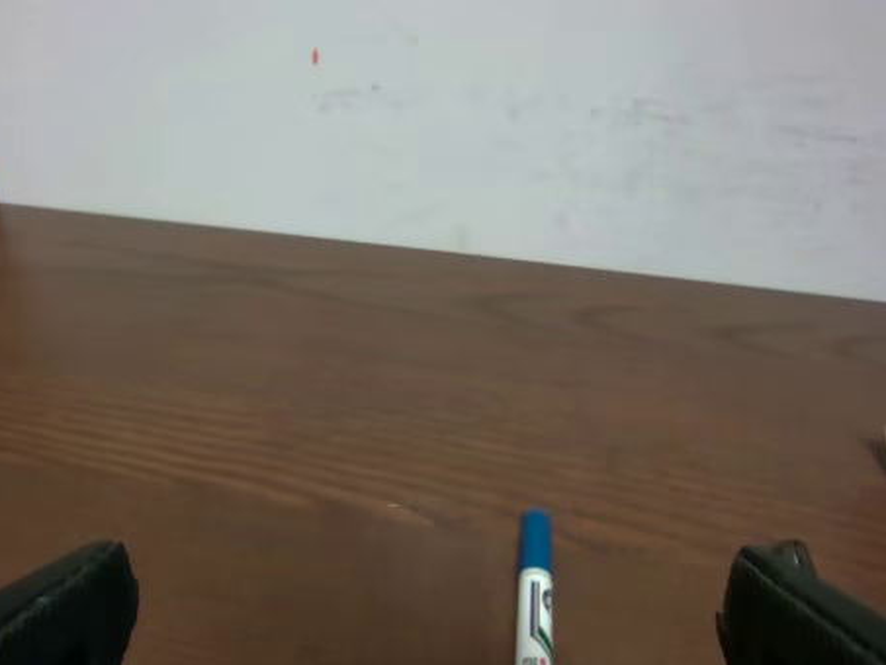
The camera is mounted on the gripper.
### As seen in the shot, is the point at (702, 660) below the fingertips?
Yes

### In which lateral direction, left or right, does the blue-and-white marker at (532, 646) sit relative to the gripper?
Right

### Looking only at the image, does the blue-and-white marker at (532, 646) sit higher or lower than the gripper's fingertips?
Lower

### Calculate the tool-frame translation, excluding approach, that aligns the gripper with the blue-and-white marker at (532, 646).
Right: 4.4 cm; down: 14.2 cm

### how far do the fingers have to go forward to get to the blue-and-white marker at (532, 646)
10.4 cm

